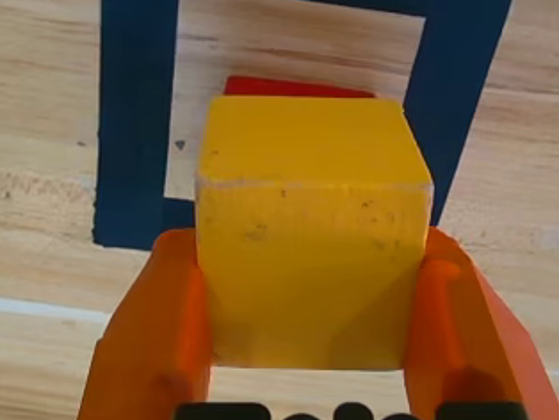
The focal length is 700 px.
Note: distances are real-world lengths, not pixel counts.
[request] Report the point-to-point distance between point (324, 385) and point (385, 335).
[reply] 10.9 cm.
[request] Which is further off, point (392, 77) or point (349, 155)?
[reply] Point (392, 77).
[request] farther from camera: point (244, 205) or point (324, 385)?
[reply] Point (324, 385).
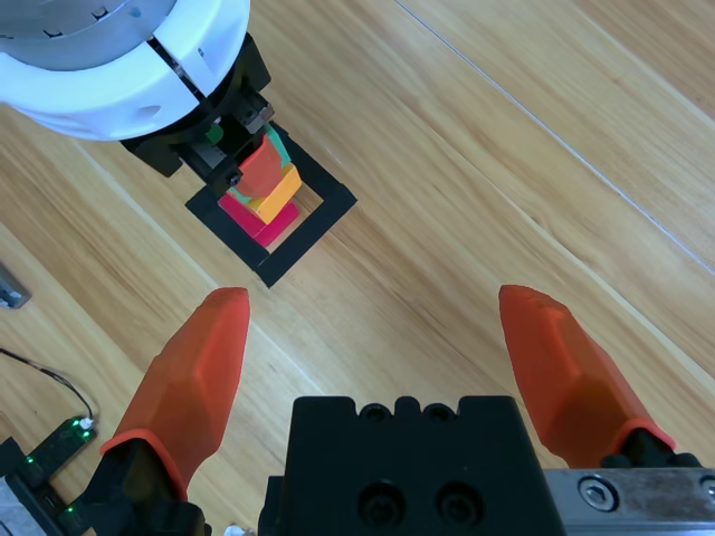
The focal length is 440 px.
[request] Report the point-to-point distance between point (566, 232) and point (364, 338).
[reply] 18.6 cm.
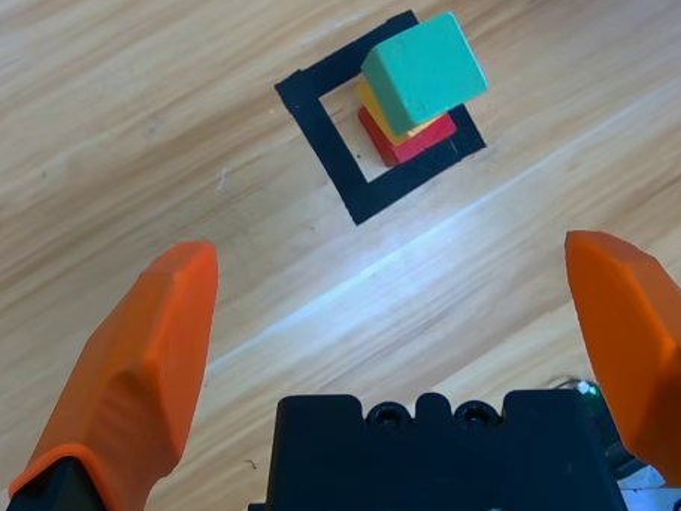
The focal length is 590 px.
[request] Report the point-to-point distance between point (103, 416) and point (263, 335).
[reply] 29.1 cm.
